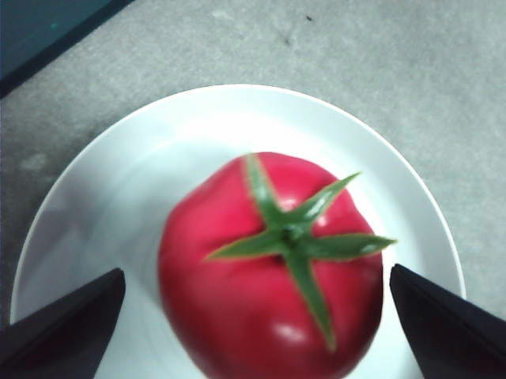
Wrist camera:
The plate @ x=118, y=181 sideways from the fingers: how far, in cm? No need to be exact. Spell it out.

Left by six centimetres.

In the wrist cam view, is the plate @ x=118, y=181 up or down from where the gripper points, and by how much, in cm? No need to be exact. Spell it out.

Up by two centimetres.

In the direction the gripper is pointing, how far off is the plate @ x=118, y=181, in cm? No need to be exact. Spell it out.

Five centimetres.

offset fingertips→the tomato @ x=269, y=269, gripper frame, all three axes
Report lengths in cm. No need to be exact. Spell it out.

Right by zero centimetres / up by two centimetres / back by two centimetres.

